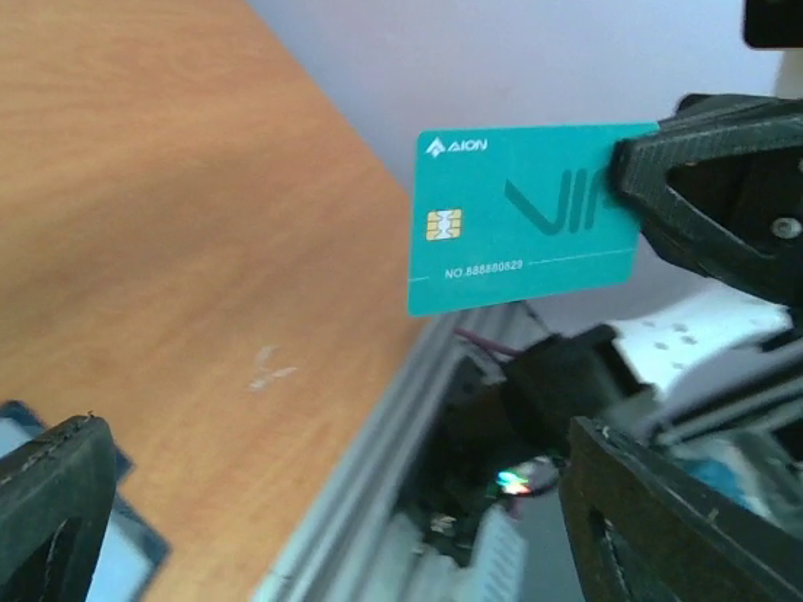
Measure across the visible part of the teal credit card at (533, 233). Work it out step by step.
Real size ≈ 5.1 cm
Edges: (529, 127), (536, 295)
Apparent size = √((536 - 529)² + (295 - 127)²) = 168 px
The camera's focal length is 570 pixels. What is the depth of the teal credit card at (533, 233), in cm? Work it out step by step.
Distance from the camera = focal length · real size / apparent size = 570 · 5.1 / 168 = 17.3 cm
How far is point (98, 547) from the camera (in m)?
0.09
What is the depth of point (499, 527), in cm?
44.1
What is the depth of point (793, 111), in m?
0.17
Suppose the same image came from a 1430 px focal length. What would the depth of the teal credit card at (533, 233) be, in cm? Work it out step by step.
Distance from the camera = focal length · real size / apparent size = 1430 · 5.1 / 168 = 43.4 cm
